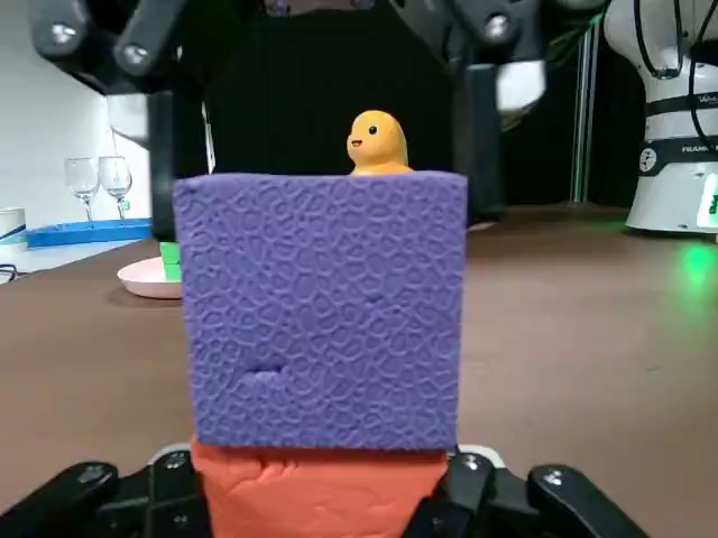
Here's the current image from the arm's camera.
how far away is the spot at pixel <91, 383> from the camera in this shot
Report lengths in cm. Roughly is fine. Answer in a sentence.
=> The spot at pixel <91, 383> lies at roughly 27 cm from the camera.
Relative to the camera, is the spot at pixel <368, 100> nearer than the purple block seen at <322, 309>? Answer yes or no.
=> No.
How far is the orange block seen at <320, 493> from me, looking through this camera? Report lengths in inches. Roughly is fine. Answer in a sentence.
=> In this image, the depth of the orange block seen at <320, 493> is roughly 4 in.
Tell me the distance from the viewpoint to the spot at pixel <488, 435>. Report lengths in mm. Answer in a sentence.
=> The spot at pixel <488, 435> sits 204 mm from the camera.
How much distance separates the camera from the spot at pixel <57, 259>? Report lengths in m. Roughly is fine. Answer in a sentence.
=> From where the picture was taken, the spot at pixel <57, 259> is about 0.79 m away.
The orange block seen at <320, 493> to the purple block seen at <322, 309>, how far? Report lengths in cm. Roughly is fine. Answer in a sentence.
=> The segment joining the orange block seen at <320, 493> and the purple block seen at <322, 309> has a length of 5 cm.
